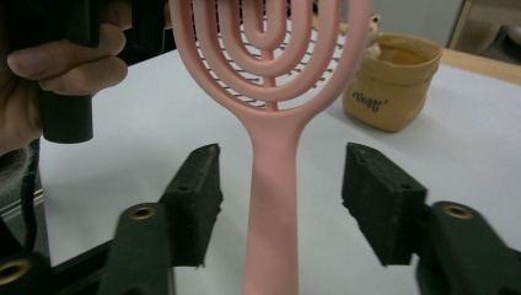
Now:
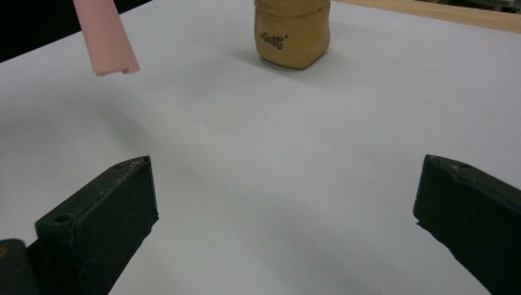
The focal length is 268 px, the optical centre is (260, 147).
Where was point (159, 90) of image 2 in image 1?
[241, 134]
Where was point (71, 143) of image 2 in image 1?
[158, 180]
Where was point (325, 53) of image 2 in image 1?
[415, 118]
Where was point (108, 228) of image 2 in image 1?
on the gripper
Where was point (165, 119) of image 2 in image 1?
hidden
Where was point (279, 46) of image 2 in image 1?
[374, 108]
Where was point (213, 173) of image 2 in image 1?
[311, 243]
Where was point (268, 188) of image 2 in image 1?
[375, 272]
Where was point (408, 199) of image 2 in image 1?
out of view
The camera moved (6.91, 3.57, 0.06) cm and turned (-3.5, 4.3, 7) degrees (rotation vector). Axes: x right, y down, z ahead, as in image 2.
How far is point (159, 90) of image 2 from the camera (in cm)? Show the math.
Same point in image 1: (241, 134)
Lens distortion: small
Without the rotation = (241, 134) rotated by (3.5, -4.3, -7) degrees = (218, 121)
Shift in x = 218 - 159 = 59 px
Pixels from centre = 218 - 260 = -42 px
Depth = (focal length * move right - pixels from centre * move ahead) / shift = (268 * 6.91 - (-42) * 0.06) / 59 = (1851.88 - (-2.52)) / 59 = 1854.4 / 59 = 31.4 cm
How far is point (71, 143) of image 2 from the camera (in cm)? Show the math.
Same point in image 1: (158, 180)
Lens distortion: small
Without the rotation = (158, 180) rotated by (3.5, -4.3, -7) degrees = (139, 178)
Shift in x = 139 - 71 = 68 px
Pixels from centre = 139 - 260 = -121 px
Depth = (focal length * move right - pixels from centre * move ahead) / shift = (268 * 6.91 - (-121) * 0.06) / 68 = (1851.88 - (-7.26)) / 68 = 1859.14 / 68 = 27.3 cm
